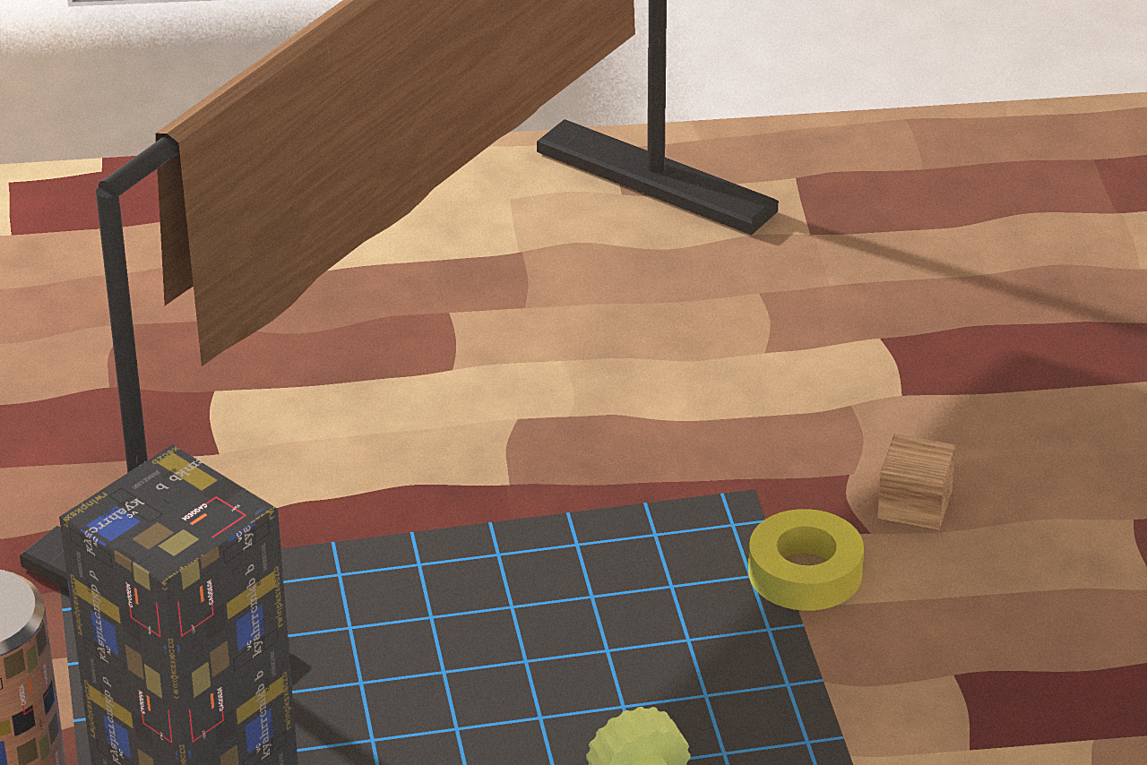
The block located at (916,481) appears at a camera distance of 6.0 ft.
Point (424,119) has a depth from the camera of 6.0 ft.
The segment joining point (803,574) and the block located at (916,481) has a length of 0.3 ft.
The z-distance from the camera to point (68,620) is 5.9 ft.
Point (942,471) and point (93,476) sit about 1.5 ft from each other.
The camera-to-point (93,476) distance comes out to 6.2 ft.
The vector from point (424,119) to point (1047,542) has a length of 1.3 ft.
